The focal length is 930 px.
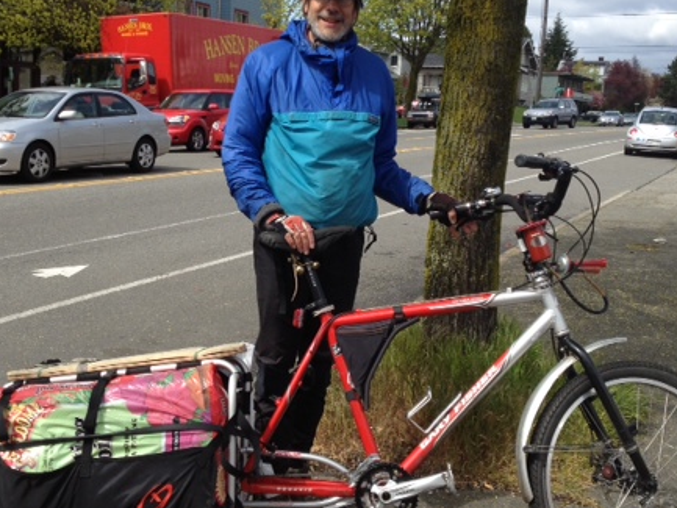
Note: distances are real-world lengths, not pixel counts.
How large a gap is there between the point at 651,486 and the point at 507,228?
8723 millimetres

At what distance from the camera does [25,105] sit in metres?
15.4

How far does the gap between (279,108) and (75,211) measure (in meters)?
9.01

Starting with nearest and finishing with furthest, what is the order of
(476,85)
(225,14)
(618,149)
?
(476,85)
(618,149)
(225,14)

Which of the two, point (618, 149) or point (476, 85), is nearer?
point (476, 85)

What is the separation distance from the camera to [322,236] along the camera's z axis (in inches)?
122

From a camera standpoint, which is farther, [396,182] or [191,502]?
[396,182]

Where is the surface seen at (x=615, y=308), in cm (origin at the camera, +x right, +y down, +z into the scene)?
(198, 39, 671)

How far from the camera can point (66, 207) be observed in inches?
470

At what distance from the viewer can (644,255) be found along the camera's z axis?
908cm

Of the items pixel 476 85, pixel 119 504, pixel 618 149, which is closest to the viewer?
pixel 119 504

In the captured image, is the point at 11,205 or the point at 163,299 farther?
the point at 11,205

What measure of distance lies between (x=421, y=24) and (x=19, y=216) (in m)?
46.2

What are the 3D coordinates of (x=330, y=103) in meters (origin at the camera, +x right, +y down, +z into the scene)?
(-0.03, -0.51, 3.15)

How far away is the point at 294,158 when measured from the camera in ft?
10.3

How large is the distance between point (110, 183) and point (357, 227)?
39.7 ft

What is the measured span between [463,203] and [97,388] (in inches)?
52.5

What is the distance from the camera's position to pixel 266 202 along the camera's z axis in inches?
121

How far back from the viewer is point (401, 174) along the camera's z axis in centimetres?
350

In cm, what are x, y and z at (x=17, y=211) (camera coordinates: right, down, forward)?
(-397, -52, 1138)

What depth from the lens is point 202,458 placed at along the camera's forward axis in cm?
271

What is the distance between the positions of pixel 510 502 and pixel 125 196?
34.5 ft

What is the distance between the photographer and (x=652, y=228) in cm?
1100
